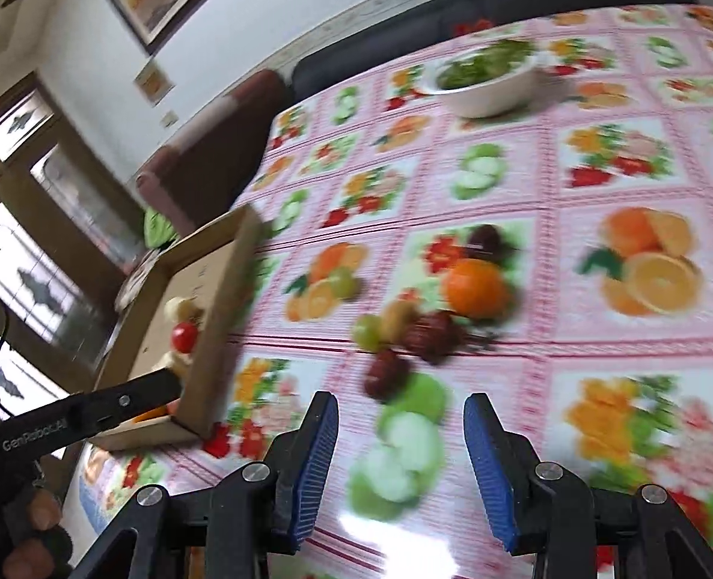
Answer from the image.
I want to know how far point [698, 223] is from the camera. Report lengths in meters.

0.154 m

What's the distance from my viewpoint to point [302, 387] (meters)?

0.247 m

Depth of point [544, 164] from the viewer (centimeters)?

26.6 cm

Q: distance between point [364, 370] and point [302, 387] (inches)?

1.9 in

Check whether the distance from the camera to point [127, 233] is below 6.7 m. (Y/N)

Y

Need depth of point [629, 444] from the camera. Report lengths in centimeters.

11.5 cm

